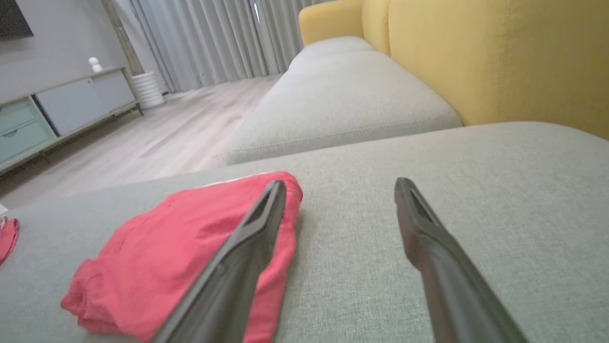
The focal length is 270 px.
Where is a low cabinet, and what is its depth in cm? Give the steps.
Location: (54, 105)
Edges: (38, 91), (61, 141)
Span in pixels = sqrt((61 - 38)**2 + (141 - 91)**2) = 55 px
True span ~ 36.1 cm
Depth = focal length * true span / span in pixels = 270 * 36.1 / 55 = 177.2 cm
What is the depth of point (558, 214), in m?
0.23
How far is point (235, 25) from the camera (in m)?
3.32
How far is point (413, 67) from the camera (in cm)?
103.8
